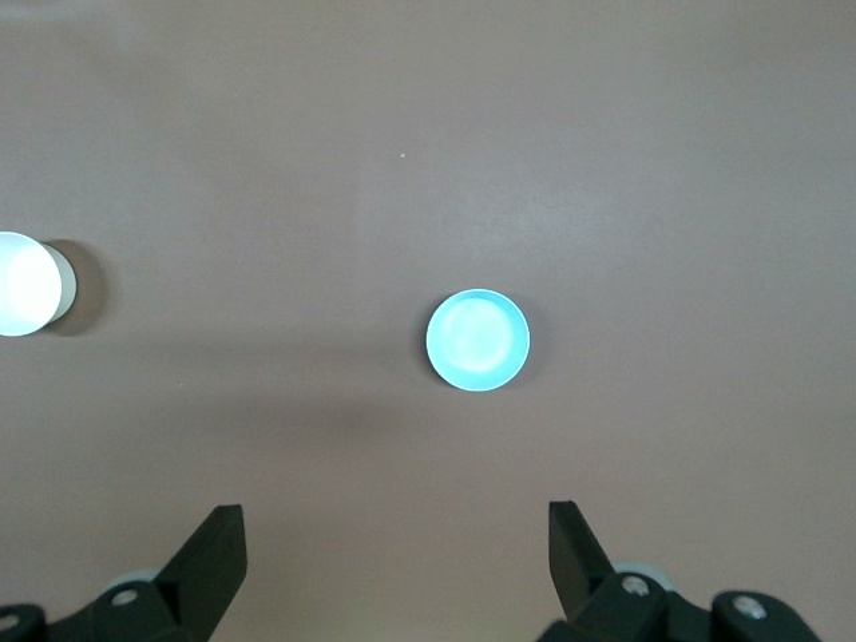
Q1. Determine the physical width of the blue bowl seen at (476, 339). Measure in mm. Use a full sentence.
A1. Edge to edge, the blue bowl seen at (476, 339) spans 124 millimeters.

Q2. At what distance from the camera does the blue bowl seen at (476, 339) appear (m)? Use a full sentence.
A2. Relative to the camera, the blue bowl seen at (476, 339) sits at a depth of 0.641 meters.

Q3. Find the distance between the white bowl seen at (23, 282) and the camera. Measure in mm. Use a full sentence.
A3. The camera sees the white bowl seen at (23, 282) at a depth of 614 millimeters.

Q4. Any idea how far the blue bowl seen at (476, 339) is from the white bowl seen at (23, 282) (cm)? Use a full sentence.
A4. The distance separating the blue bowl seen at (476, 339) and the white bowl seen at (23, 282) is roughly 55.0 centimeters.

